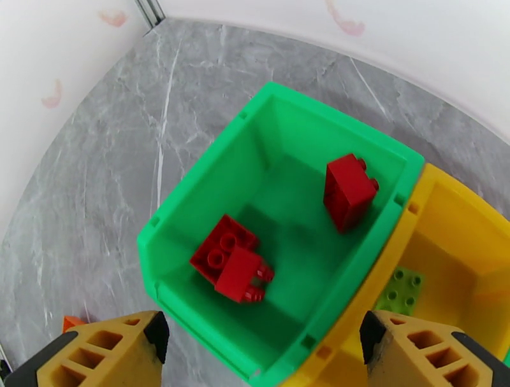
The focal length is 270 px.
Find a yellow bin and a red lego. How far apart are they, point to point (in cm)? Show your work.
Yellow bin: pixel (449, 237), depth ≈ 16.3 cm
Red lego: pixel (245, 270), depth ≈ 16.3 cm
Difference in the image plane ≈ 15.4 cm
Depth difference = 16.3 − 16.3 = 0.0 cm
Total distance = √(difference in the image plane² + depth difference²) = √(15.4² + 0.0²) = 15.4 cm
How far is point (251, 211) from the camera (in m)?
0.228
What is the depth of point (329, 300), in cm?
12.0
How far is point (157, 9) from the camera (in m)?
0.422
